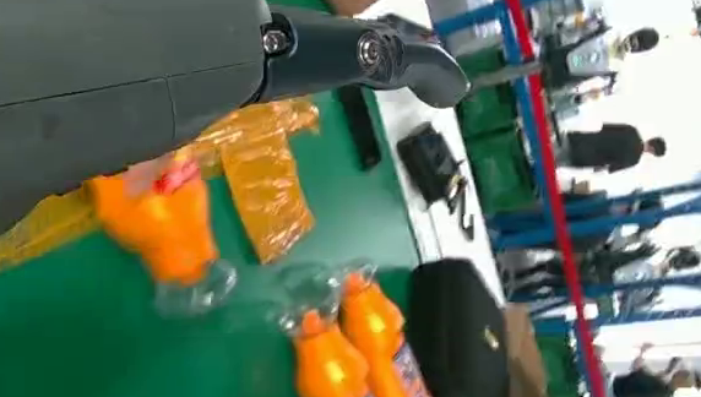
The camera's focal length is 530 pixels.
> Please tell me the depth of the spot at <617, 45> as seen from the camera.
404.5 cm.
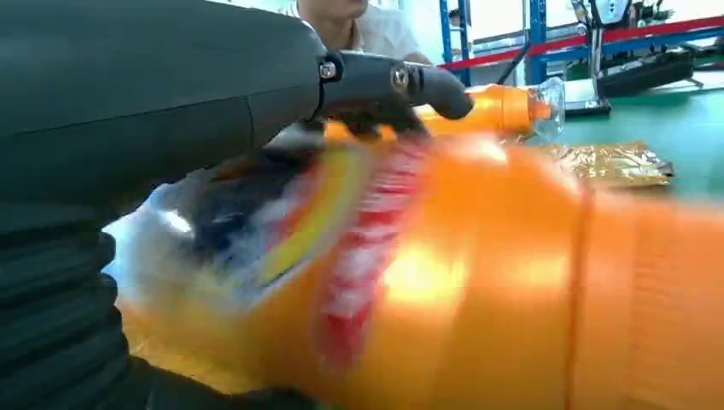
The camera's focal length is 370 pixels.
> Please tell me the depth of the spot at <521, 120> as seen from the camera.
39.4 cm.
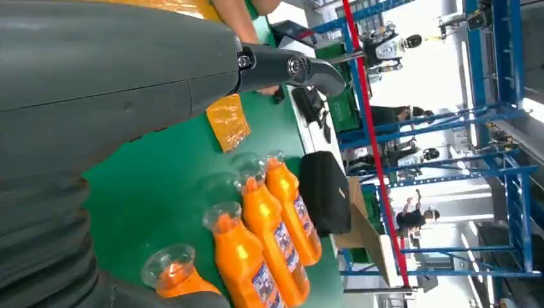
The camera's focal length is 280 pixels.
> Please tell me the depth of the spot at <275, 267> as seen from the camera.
53.3 cm.
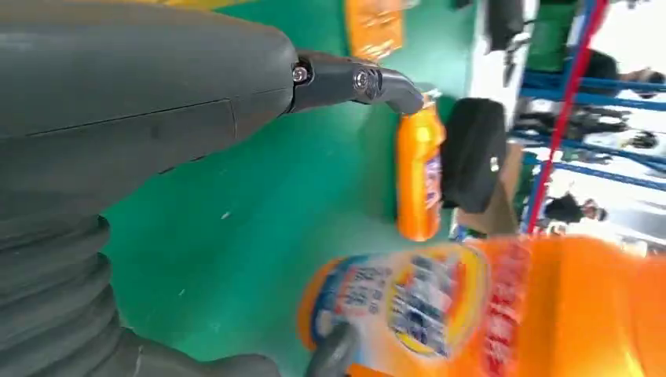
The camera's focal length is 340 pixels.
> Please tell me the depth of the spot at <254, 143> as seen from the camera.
35.0 cm.
